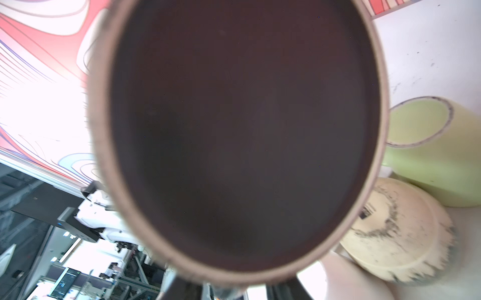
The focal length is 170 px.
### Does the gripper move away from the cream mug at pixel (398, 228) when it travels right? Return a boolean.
false

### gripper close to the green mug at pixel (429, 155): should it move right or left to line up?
right

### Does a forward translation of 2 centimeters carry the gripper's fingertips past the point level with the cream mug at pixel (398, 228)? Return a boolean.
false

